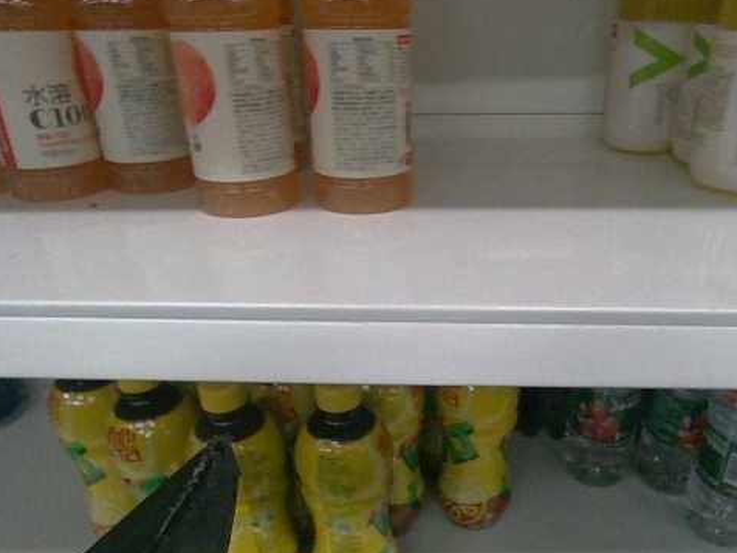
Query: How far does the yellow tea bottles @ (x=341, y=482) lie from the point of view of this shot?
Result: Approximately 397 mm
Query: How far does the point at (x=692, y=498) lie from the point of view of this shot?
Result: Approximately 518 mm
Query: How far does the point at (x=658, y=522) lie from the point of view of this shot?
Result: Approximately 512 mm
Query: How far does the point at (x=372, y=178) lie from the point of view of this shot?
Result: Approximately 383 mm
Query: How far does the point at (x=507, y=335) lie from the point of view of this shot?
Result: Approximately 271 mm
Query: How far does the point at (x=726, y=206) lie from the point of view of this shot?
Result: Approximately 384 mm
